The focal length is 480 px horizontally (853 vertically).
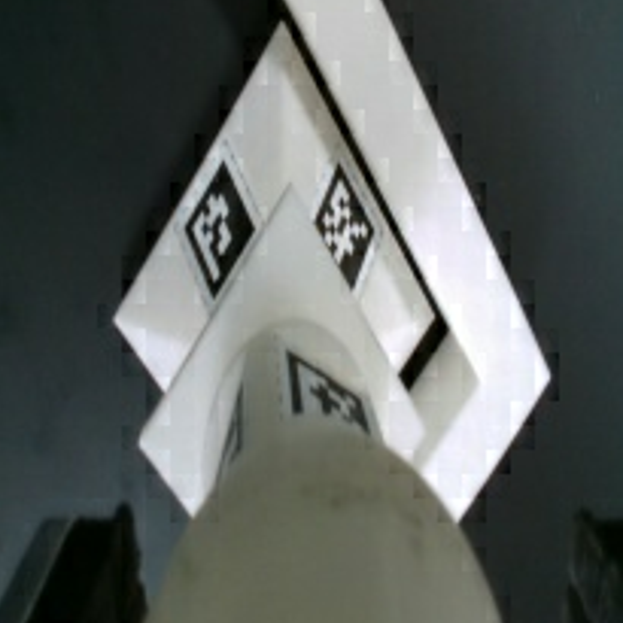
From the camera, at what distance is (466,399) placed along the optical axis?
176 mm

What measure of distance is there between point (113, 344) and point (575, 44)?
0.628 feet

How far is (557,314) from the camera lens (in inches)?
8.10

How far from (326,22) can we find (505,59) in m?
0.081

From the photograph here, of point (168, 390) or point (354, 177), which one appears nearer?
point (168, 390)

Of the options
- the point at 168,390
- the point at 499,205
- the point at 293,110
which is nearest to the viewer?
the point at 168,390

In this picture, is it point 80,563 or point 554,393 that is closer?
point 80,563

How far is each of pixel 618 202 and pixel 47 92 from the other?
0.733ft

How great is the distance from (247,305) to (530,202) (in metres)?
0.129

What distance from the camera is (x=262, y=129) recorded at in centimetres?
16.5

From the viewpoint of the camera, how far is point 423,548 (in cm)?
6.3

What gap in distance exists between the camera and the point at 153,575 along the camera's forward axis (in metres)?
0.208

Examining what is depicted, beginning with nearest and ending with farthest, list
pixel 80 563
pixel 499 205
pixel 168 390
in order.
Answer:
pixel 80 563
pixel 168 390
pixel 499 205

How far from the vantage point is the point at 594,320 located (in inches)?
8.19

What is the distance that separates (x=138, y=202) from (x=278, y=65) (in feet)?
0.196

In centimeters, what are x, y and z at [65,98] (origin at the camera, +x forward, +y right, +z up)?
(17.0, -8.6, 4.2)

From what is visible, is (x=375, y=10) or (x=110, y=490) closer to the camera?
(x=375, y=10)

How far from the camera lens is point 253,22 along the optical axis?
172 mm

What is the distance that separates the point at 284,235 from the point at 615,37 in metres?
0.150

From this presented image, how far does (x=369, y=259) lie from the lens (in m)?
0.179

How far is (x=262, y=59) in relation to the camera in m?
0.164

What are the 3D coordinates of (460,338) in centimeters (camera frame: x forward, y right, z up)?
(17.0, 5.3, -0.5)

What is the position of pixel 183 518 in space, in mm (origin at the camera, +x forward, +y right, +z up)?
(206, -54, -49)
